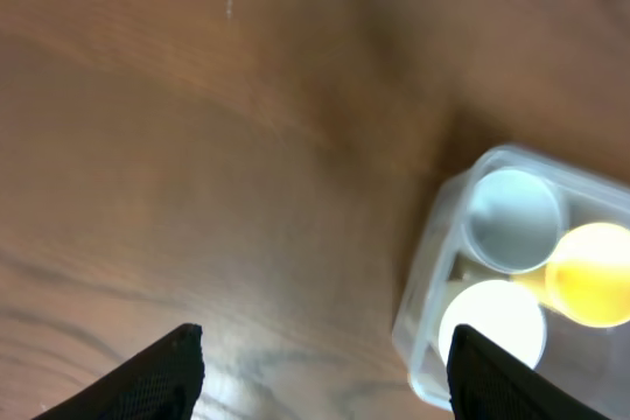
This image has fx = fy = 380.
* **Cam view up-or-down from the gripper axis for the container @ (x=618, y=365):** down
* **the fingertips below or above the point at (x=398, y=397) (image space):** above
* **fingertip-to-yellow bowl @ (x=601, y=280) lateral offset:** 0.216 metres right
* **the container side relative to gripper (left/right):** right
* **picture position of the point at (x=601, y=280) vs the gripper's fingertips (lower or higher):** higher
